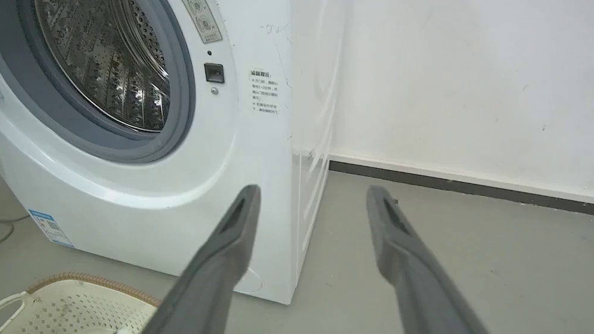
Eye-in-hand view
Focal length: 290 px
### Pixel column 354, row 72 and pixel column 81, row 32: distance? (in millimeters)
612 mm.

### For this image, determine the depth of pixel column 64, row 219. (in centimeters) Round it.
62 cm.

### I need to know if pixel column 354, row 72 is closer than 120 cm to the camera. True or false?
True.

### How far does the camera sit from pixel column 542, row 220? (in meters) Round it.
0.82 m.

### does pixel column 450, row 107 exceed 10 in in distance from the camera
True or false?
True.

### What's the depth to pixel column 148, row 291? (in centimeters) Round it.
64 cm.

